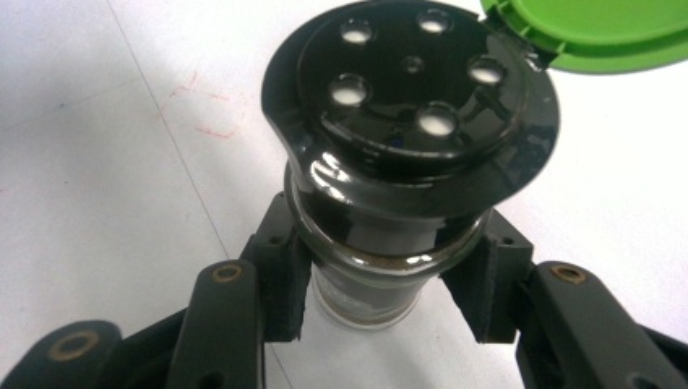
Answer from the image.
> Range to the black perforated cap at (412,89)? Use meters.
0.040 m
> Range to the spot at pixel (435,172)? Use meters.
0.037 m
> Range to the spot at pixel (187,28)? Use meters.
0.211 m
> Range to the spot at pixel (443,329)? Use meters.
0.131 m
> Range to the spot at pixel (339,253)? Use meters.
0.055 m
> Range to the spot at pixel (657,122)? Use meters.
0.178 m
